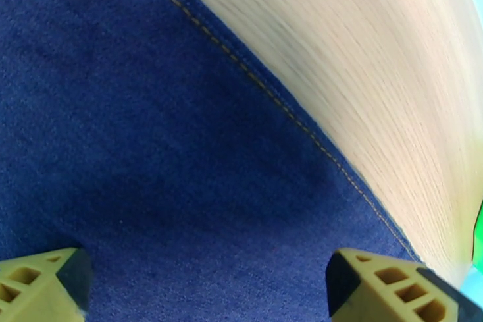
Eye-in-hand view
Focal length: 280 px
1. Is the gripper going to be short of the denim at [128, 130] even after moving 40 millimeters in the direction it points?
no
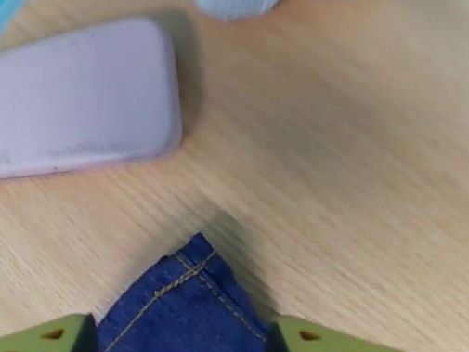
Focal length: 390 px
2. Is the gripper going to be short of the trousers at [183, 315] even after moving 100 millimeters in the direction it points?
no
